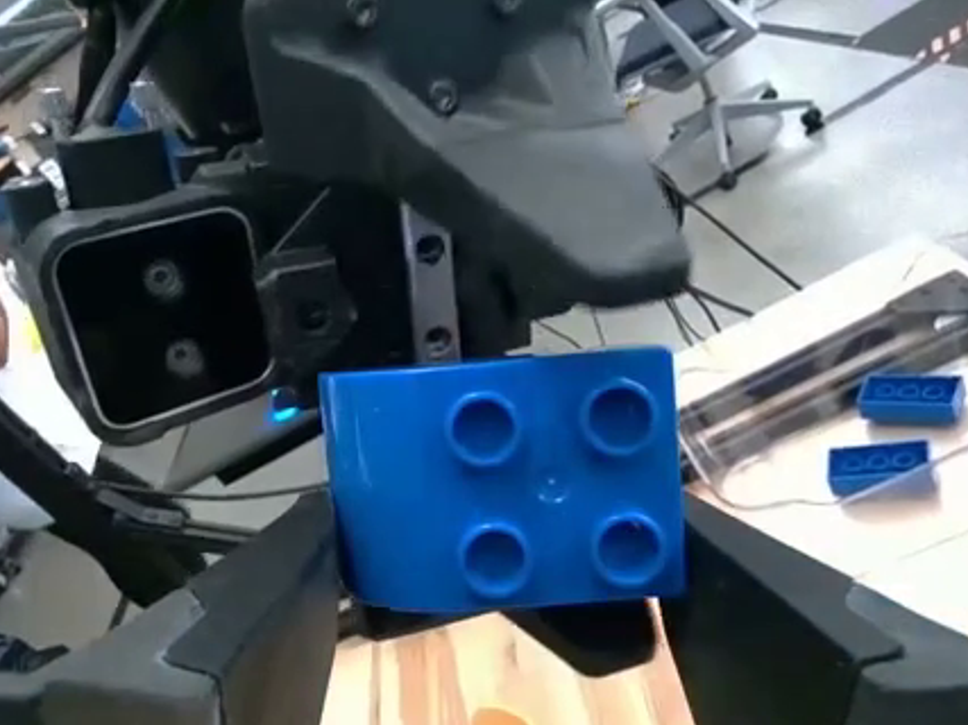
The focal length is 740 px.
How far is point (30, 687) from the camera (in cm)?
3.8
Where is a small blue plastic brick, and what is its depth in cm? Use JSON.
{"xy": [898, 399], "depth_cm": 54.8}
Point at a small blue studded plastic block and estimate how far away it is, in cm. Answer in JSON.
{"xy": [506, 456], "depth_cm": 9.0}
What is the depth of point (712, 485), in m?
0.616
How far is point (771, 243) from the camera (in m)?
2.325
